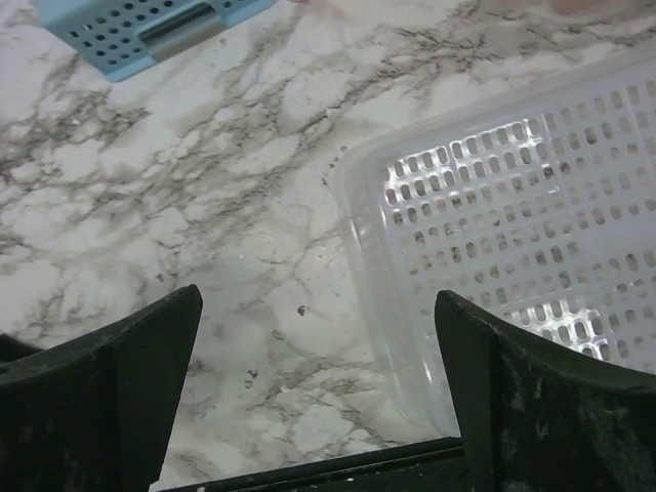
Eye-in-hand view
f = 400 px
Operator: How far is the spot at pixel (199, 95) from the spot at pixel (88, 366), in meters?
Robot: Approximately 0.374 m.
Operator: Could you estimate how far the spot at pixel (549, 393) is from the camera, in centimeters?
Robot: That's 7.0 cm.
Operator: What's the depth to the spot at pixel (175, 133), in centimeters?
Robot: Close to 40.7 cm.
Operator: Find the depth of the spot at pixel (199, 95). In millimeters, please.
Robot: Estimated at 402 mm.
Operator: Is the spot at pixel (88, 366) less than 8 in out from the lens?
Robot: yes
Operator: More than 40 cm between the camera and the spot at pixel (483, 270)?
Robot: no
